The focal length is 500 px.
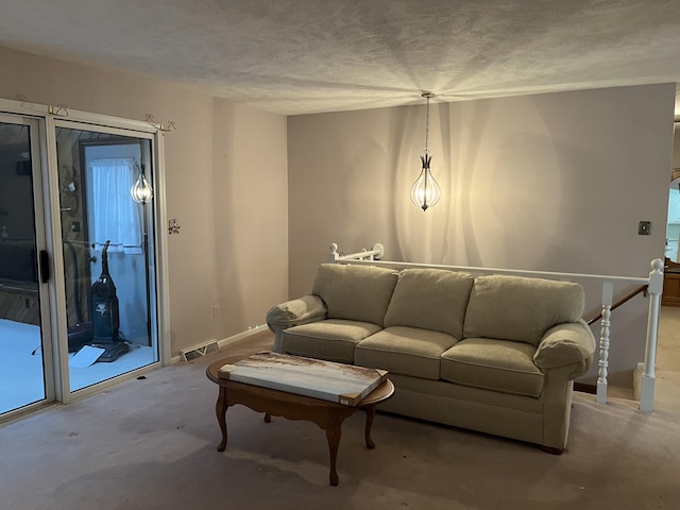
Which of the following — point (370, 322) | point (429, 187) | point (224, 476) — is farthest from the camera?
point (429, 187)

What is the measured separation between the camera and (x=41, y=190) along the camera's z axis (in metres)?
3.22

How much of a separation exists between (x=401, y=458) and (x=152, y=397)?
184 centimetres

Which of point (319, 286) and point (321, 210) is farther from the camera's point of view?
point (321, 210)

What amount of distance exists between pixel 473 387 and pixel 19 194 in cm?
306

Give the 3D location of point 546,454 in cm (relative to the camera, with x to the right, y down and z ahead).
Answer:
(114, 110, 275)

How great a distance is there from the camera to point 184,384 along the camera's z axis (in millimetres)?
3770

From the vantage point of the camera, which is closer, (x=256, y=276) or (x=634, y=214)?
(x=634, y=214)

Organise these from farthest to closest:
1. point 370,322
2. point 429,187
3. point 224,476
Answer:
point 429,187 > point 370,322 > point 224,476

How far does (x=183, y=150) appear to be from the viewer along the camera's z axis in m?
4.24

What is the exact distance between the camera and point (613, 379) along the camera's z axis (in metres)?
4.33

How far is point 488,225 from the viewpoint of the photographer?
4691mm

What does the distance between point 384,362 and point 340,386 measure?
0.76 metres

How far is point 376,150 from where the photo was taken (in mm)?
5145

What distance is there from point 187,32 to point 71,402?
8.33ft

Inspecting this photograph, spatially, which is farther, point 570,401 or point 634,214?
point 634,214

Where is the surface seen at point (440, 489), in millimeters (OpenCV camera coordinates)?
(487, 1137, 2406)

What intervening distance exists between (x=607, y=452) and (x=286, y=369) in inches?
72.6

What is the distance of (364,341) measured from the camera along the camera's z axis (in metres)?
3.27

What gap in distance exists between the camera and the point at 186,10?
2355 millimetres

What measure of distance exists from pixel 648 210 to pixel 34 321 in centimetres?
471

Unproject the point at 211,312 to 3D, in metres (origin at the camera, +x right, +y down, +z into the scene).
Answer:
(-1.21, 0.55, 4.68)

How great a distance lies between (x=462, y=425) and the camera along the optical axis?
9.77 feet
